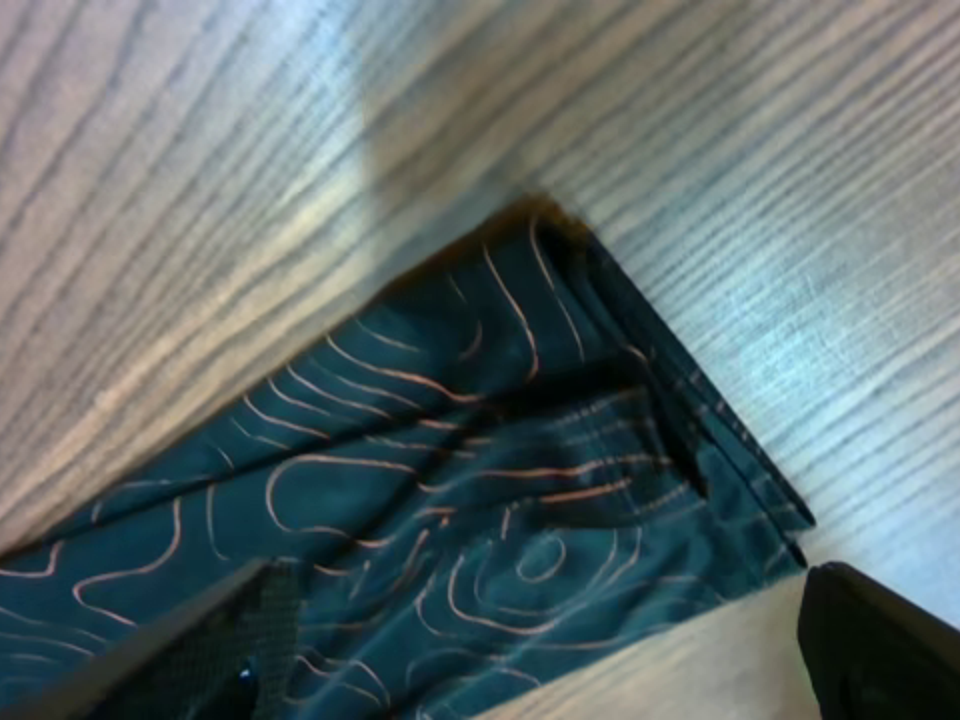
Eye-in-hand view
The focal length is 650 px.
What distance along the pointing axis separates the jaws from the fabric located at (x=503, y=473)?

The approach depth from the fingertips to the fabric located at (x=503, y=473) is about 93 mm.

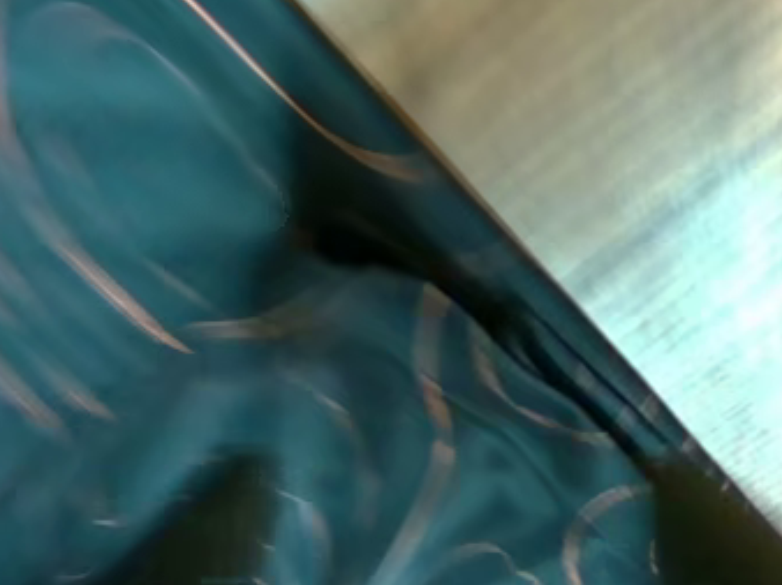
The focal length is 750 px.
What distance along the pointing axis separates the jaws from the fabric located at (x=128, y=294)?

The approach depth from the fingertips to the fabric located at (x=128, y=294) is about 67 mm.

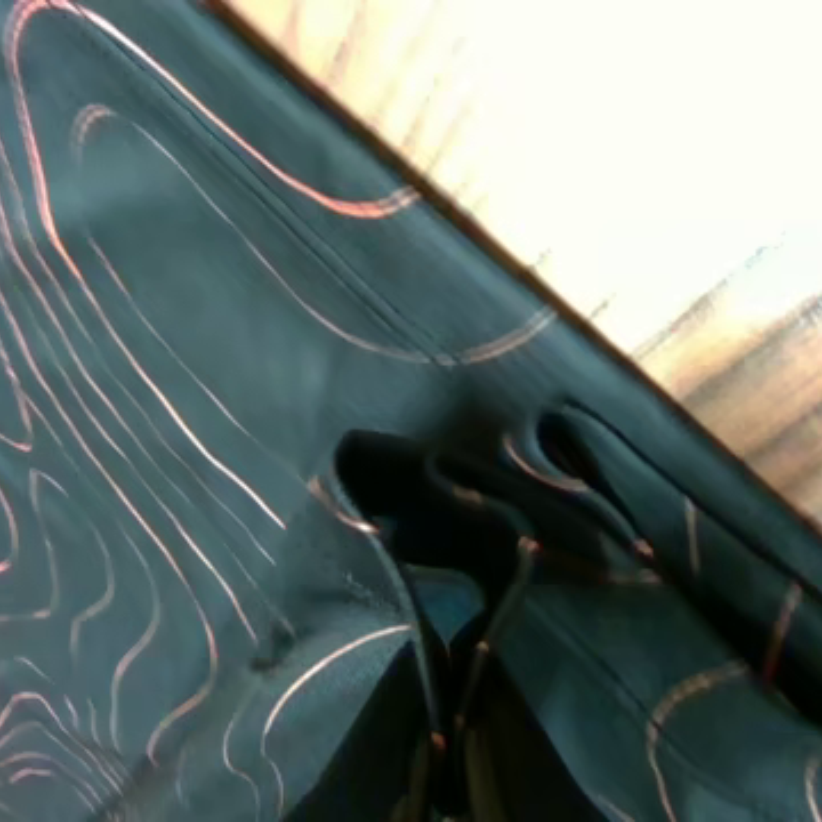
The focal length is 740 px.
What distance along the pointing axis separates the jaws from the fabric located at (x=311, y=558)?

The approach depth from the fingertips to the fabric located at (x=311, y=558) is about 43 mm.

